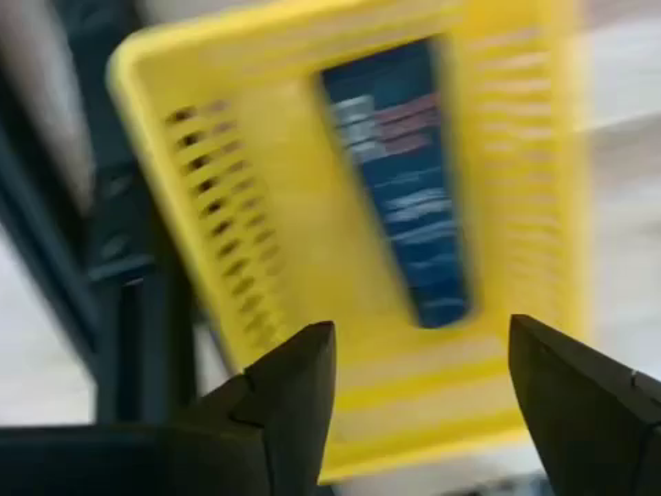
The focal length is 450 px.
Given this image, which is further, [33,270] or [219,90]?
[33,270]

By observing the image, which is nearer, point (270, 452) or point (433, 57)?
point (270, 452)

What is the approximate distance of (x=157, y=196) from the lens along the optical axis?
135 mm

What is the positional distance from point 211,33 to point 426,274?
4.40 inches

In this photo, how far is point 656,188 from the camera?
0.560 ft

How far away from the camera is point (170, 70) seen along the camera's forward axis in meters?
0.125

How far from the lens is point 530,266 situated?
0.167 metres

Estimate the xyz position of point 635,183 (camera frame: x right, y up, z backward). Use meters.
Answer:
(0.126, 0.027, -0.171)

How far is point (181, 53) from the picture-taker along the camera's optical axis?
0.114 m

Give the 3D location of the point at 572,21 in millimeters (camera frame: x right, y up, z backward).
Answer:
(88, 83, -154)

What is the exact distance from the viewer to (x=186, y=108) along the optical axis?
138 mm

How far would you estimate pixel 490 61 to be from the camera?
148 millimetres

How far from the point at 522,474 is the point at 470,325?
102 mm

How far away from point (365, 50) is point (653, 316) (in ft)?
0.572

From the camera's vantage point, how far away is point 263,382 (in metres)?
0.073

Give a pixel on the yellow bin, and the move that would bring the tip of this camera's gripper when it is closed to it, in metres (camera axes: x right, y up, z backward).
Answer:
(347, 205), offset (-0.015, 0.037, -0.073)

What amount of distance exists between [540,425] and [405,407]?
0.144 metres
